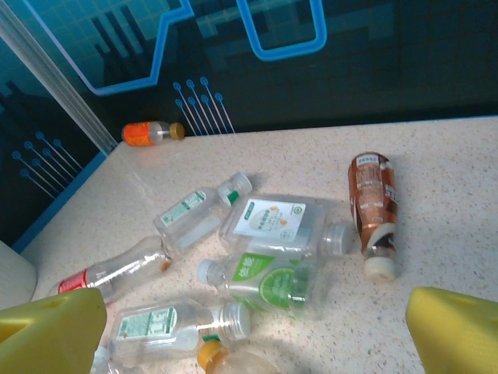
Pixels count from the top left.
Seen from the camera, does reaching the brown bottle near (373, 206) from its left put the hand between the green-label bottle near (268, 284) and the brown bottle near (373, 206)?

yes

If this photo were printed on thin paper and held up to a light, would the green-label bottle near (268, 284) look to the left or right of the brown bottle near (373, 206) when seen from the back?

right

